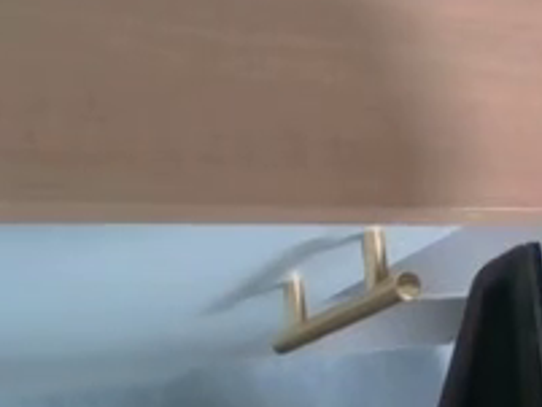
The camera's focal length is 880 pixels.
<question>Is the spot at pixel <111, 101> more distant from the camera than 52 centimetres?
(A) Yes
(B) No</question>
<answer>B</answer>
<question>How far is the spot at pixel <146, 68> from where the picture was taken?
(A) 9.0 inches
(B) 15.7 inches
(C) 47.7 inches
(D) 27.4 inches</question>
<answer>A</answer>
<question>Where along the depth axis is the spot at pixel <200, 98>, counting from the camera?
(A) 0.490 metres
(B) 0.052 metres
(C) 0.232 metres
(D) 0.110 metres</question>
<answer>C</answer>
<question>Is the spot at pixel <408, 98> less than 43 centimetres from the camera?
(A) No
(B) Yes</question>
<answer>B</answer>
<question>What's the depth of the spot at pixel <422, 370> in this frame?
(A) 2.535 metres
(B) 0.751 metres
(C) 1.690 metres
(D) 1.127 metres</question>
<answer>D</answer>
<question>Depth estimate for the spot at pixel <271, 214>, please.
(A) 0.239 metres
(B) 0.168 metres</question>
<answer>A</answer>
